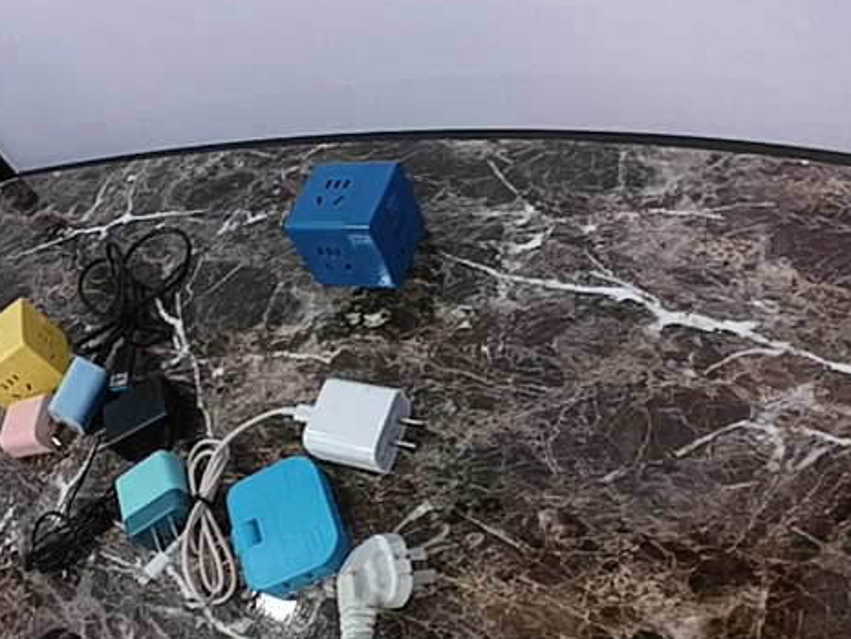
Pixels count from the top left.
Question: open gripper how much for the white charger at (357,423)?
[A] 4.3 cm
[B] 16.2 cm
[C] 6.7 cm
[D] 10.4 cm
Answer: A

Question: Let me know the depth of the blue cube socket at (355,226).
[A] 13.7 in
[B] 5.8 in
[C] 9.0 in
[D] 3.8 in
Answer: A

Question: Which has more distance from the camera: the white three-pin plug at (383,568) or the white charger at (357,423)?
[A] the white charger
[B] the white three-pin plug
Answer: A

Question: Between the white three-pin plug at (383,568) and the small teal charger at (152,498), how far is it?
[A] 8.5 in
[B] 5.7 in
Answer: B

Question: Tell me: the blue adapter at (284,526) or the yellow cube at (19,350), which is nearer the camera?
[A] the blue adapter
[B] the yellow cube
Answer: A

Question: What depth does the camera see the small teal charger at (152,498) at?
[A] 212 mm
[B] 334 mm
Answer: B

